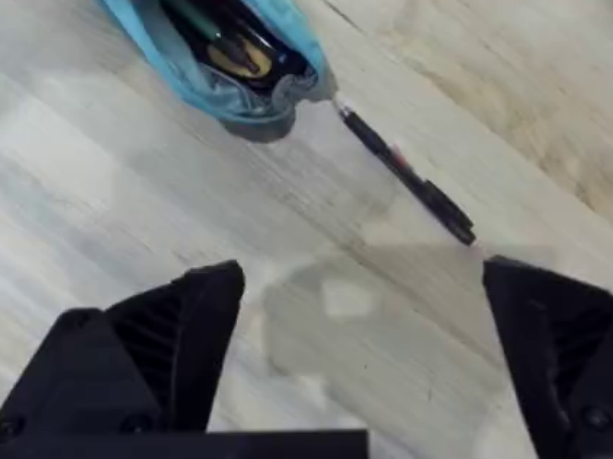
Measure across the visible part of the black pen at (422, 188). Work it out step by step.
Physical size ~ 14.1 cm
Edge pixels: (335, 101), (474, 239)
Size in the image = sqrt((474 - 335)**2 + (239 - 101)**2) = 196 px
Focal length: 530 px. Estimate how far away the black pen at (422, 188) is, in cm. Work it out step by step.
Distance from the camera = focal length * physical size / size in the image = 530 * 14.1 / 196 = 38.1 cm
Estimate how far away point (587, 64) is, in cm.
39.2
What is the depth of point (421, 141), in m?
0.387
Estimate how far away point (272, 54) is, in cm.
35.2
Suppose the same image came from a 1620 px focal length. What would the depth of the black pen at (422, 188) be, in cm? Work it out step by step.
Distance from the camera = focal length * physical size / size in the image = 1620 * 14.1 / 196 = 116.5 cm
